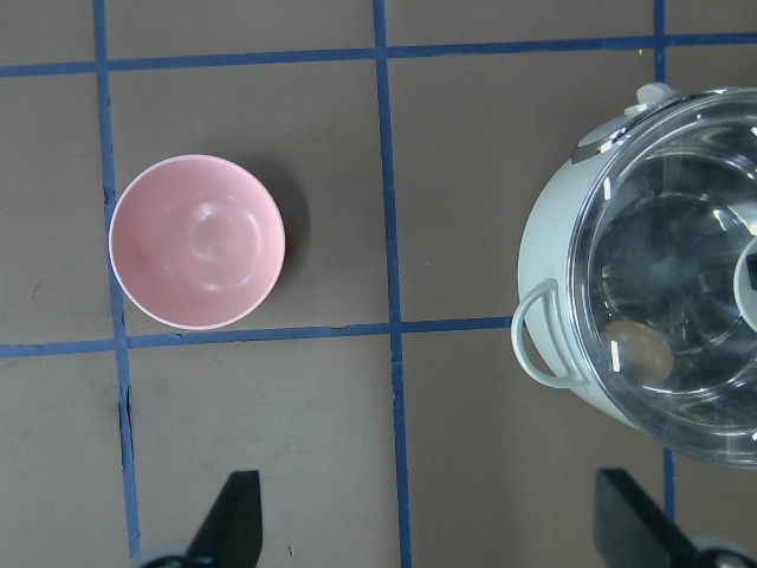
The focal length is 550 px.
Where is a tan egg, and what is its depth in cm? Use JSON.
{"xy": [640, 349], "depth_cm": 41.7}
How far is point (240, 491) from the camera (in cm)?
13.2
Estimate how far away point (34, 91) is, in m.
0.467
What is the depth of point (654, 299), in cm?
44.8
